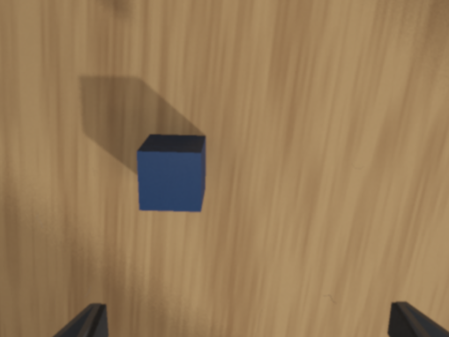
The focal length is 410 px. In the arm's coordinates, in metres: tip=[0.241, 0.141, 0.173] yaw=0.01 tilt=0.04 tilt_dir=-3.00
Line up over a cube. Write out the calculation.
Cube: at (171, 173)
Where the gripper would land: (244, 196)
Offset right in the image ≈ -0.035 m
Offset up in the image ≈ 0.023 m
Image right, in the arm's axes = (cos(yaw), sin(yaw)) = (cos(0.01), sin(0.01)) = (1.000, 0.010)
Image up, in the arm's axes = (-sin(yaw), cos(yaw)) = (-0.010, 1.000)
Move = offset right × image right + offset up × image up = -0.035 × (1.000, 0.010) + 0.023 × (-0.010, 1.000) = (-0.035, 0.023) m
New position = tip + move = (0.241, 0.141) + (-0.035, 0.023) = (0.206, 0.164) m
Distance to move = √((-0.035)² + 0.023²) = 0.042 m
Lined up before moving (within 0.02 m)? 0.042 ≥ 0.02, so no
